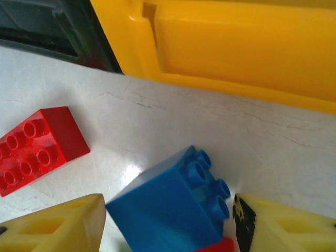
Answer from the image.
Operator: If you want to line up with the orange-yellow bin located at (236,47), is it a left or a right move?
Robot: right
